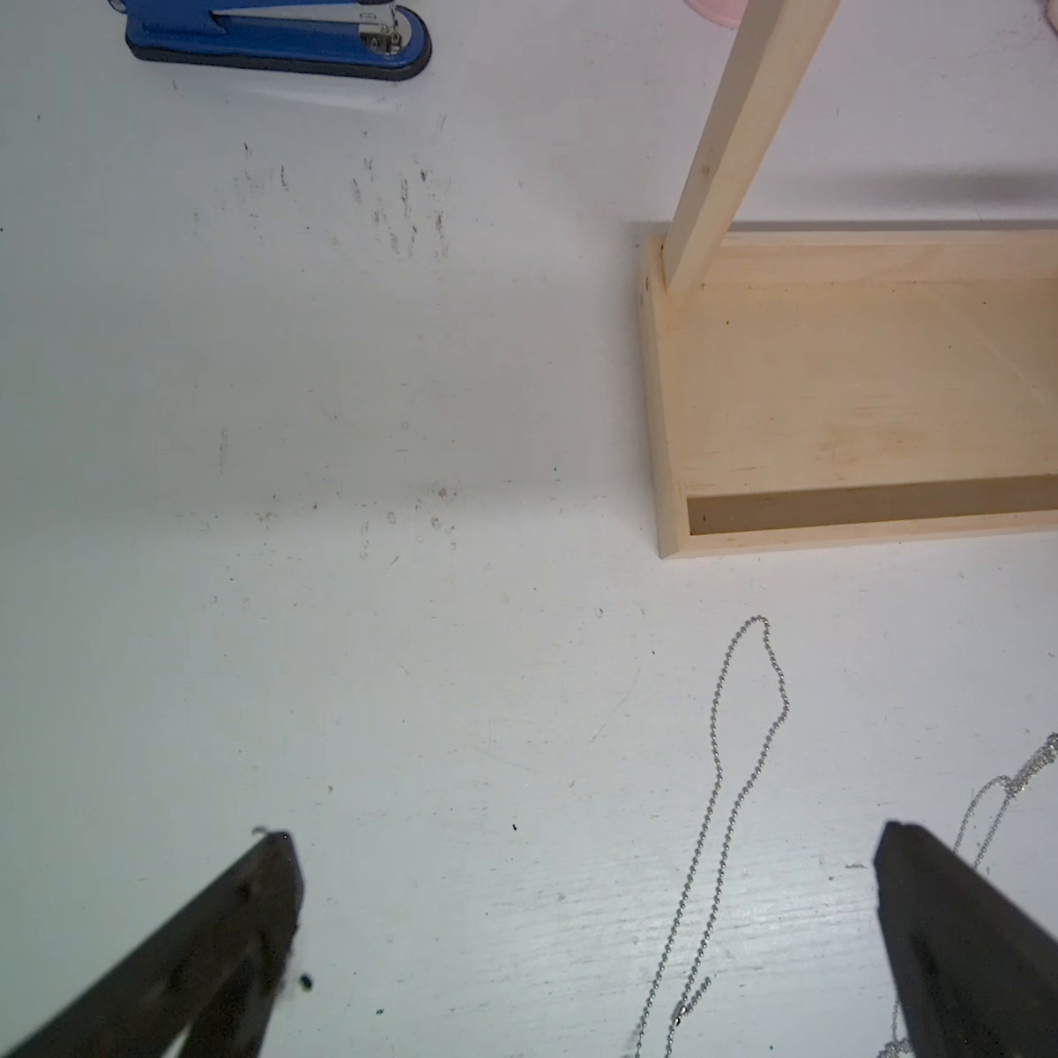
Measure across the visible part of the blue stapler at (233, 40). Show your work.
Actual size ≈ 15.6 cm
Edges: (127, 40), (429, 40)
Apparent size = 429 - 127 = 302 px
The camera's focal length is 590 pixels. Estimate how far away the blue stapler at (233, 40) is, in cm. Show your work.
Depth = focal length · actual size / apparent size = 590 · 15.6 / 302 = 30.5 cm
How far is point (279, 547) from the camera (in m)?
0.287
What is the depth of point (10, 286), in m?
0.293
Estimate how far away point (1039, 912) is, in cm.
29.8
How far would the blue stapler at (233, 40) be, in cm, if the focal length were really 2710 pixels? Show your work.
Depth = focal length · actual size / apparent size = 2710 · 15.6 / 302 = 140.0 cm
